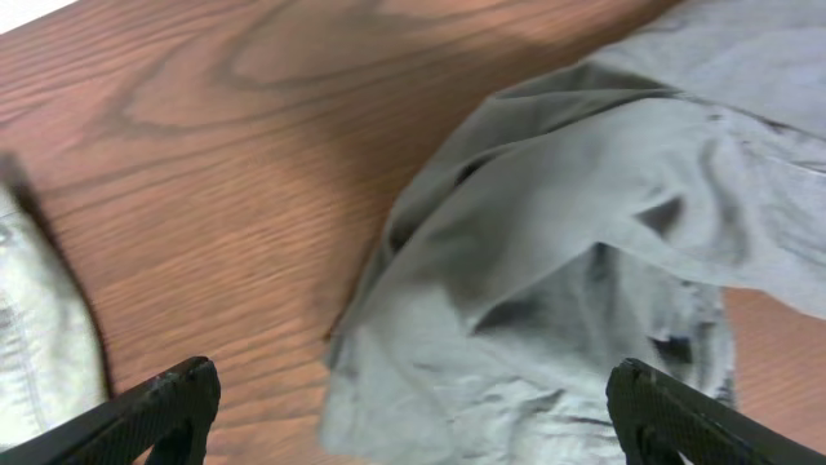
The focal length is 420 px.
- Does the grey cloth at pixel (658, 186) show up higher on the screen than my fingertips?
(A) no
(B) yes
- (B) yes
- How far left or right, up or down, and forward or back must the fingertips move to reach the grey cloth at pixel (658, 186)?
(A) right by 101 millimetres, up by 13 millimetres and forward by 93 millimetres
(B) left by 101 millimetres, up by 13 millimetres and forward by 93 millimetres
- (A) right by 101 millimetres, up by 13 millimetres and forward by 93 millimetres
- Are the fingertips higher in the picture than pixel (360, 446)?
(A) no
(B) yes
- (B) yes
